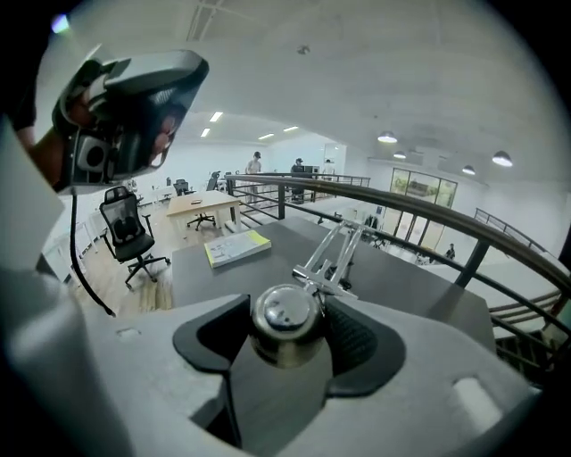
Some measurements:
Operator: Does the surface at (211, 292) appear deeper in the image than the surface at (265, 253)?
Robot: no
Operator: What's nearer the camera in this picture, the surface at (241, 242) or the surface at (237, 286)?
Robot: the surface at (237, 286)
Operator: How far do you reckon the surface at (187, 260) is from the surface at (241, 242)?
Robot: 25 cm
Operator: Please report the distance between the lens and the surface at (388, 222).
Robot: 631 cm
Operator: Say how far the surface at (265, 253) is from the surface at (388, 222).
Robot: 804 cm
